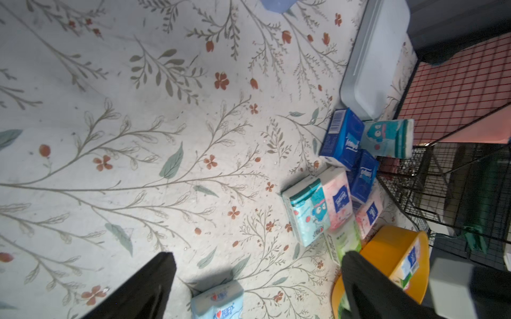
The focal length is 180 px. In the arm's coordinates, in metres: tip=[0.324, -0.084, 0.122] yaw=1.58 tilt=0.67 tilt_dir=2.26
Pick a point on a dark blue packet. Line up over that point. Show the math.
Dark blue packet: at (344, 141)
Spot straight below the gripper: (200, 204)
Error right in the picture ~ 0.195 m
Error up in the picture ~ 0.062 m
Picture right, in the arm's axes = (cos(yaw), sin(yaw)) = (cos(1.58), sin(1.58)) = (-0.009, 1.000)
Picture up, in the arm's axes = (-sin(yaw), cos(yaw)) = (-1.000, -0.009)
Move = error right * picture right + error up * picture up = 0.195 * (-0.009, 1.000) + 0.062 * (-1.000, -0.009) = (-0.064, 0.194) m
Goal = tip + move = (0.324, -0.084) + (-0.064, 0.194) = (0.260, 0.110) m
Length of the move = sqrt((-0.064)**2 + 0.194**2) = 0.204 m
Lined up already (within 0.02 m)? 0.204 >= 0.02, so no
